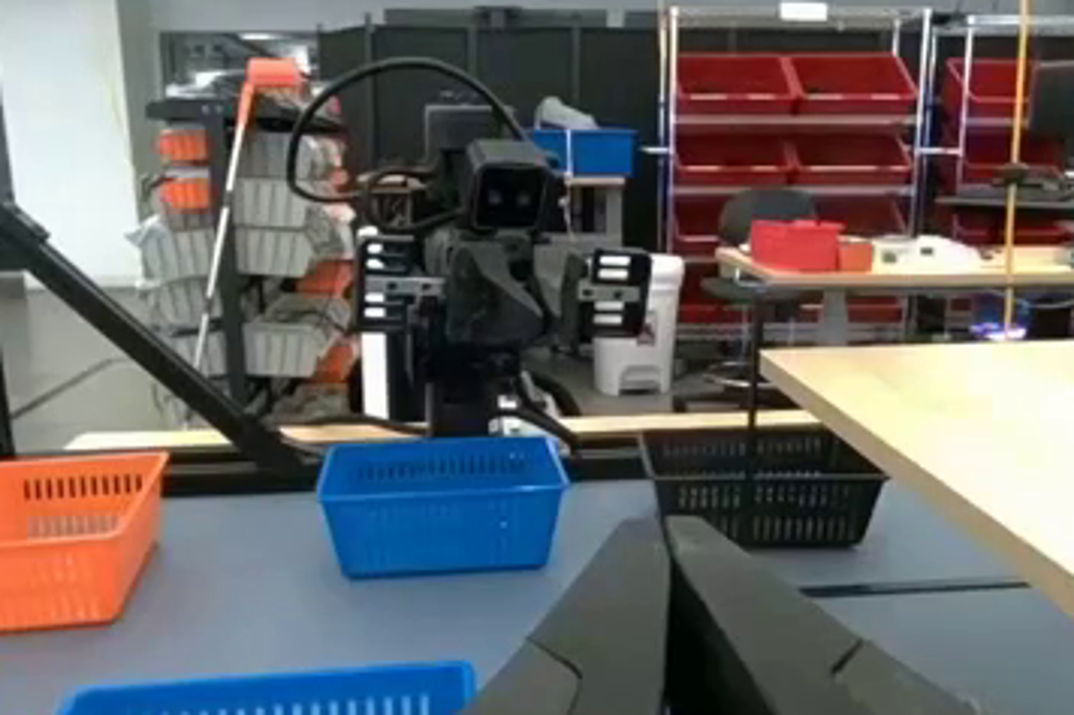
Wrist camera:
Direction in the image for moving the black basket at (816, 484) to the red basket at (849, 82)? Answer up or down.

up

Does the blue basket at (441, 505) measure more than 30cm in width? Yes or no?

no

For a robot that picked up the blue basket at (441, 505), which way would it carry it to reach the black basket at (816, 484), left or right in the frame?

right

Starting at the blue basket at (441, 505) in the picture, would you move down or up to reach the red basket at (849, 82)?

up

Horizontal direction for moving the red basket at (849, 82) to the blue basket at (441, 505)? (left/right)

left

